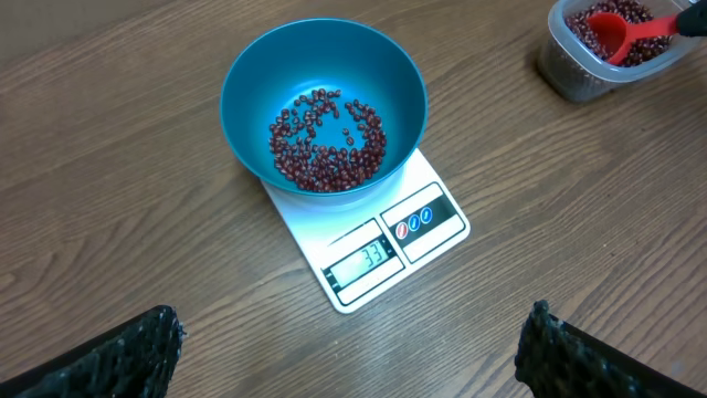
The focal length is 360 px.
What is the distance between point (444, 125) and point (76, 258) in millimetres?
396

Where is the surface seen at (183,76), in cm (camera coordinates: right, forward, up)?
(-19.9, 41.4, 14.3)

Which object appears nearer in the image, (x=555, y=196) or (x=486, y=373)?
(x=486, y=373)

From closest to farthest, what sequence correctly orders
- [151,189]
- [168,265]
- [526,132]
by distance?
[168,265] < [151,189] < [526,132]

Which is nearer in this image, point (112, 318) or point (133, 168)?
point (112, 318)

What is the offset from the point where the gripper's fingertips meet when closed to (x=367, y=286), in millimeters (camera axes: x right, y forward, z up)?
(12, 230, -45)

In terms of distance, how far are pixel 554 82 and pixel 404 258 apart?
27.6 centimetres

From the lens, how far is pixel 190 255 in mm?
343

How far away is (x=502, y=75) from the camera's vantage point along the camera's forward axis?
43.2 centimetres

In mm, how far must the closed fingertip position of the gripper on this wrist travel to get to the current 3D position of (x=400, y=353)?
252

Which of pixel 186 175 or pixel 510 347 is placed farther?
pixel 186 175

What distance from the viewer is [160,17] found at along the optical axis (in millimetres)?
444

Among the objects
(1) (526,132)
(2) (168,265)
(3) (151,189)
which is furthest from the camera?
(1) (526,132)

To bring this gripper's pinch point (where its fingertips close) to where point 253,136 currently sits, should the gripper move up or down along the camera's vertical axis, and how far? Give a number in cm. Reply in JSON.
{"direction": "up", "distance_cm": 9.1}

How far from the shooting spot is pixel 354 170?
1.102 feet

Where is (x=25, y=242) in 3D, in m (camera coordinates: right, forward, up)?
(-0.317, 0.342, -0.041)

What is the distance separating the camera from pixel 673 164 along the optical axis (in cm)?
39.8

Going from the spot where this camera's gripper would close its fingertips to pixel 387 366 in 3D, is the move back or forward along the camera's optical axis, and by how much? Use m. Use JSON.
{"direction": "forward", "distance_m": 0.222}

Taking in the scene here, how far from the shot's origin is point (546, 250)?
35.9cm

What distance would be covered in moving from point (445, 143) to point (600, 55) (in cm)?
19.2

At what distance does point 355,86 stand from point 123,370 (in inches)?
12.90

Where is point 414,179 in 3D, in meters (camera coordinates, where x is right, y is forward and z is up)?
(0.059, 0.355, 0.020)

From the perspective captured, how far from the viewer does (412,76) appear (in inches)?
12.09

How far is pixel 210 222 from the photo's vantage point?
13.98 inches

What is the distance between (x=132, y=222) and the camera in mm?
352

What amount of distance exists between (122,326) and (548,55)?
461 mm

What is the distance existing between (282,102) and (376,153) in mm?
105
